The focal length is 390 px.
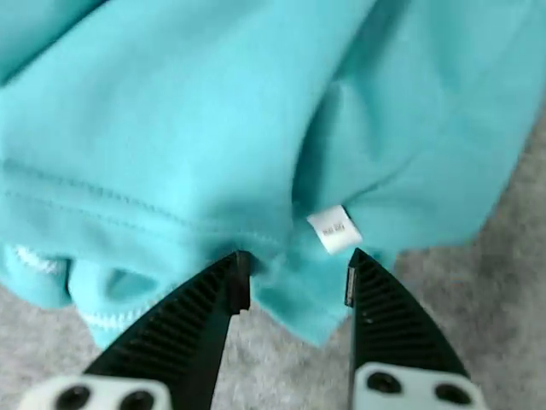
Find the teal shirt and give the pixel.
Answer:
(171,112)

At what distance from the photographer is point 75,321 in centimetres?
15.4

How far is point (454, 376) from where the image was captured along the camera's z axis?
0.249 ft

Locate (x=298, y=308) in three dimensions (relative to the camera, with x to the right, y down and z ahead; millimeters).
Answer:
(13, 39, 140)

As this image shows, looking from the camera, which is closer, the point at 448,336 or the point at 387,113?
the point at 387,113

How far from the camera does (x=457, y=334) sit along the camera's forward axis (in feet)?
0.495

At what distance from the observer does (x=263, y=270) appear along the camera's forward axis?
0.438ft

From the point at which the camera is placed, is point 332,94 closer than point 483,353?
Yes

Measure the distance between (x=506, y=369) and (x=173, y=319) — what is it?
13.7cm

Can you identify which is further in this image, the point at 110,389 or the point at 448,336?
the point at 448,336

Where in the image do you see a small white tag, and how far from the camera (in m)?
(333, 229), 0.134 m

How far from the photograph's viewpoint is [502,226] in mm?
141

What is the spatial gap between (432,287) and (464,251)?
0.058ft

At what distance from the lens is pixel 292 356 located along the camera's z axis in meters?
0.154

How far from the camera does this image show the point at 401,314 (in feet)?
0.316

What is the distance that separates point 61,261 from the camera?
0.452ft

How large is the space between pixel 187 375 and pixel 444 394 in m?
0.050

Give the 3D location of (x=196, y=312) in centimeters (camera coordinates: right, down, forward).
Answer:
(-1.7, 2.9, 10.0)

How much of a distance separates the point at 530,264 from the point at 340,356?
79 millimetres
